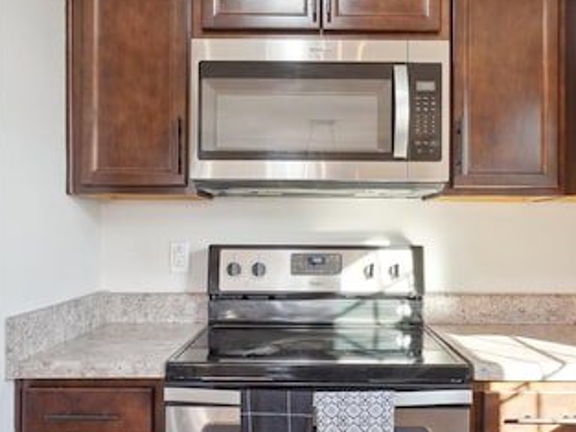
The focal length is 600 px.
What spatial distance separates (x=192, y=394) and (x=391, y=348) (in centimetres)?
59

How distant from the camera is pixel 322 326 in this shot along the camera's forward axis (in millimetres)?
2070

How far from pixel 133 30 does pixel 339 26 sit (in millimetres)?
652

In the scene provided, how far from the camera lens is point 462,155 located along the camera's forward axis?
72.6 inches

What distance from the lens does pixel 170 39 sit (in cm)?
191

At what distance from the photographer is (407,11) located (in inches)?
70.1

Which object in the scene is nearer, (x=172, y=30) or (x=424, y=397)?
(x=424, y=397)

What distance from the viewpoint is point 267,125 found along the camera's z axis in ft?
5.86

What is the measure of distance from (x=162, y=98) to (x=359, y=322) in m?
1.00

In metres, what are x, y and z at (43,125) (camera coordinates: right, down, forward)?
(-0.71, -0.26, 1.78)

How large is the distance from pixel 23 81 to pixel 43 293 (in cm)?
60

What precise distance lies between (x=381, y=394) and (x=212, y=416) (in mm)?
441

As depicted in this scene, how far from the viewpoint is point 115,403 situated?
1571 millimetres

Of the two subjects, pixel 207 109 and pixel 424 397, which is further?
pixel 207 109

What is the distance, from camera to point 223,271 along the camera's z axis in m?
2.11

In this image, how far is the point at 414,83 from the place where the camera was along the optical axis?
1.76m

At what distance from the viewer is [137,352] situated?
1.67 m

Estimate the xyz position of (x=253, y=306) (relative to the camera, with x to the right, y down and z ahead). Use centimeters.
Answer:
(-12, 32, 209)

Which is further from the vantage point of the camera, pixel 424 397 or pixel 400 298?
pixel 400 298

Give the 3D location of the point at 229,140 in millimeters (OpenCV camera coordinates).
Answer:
(-172, -222, 1788)

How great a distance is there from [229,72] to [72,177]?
603 millimetres
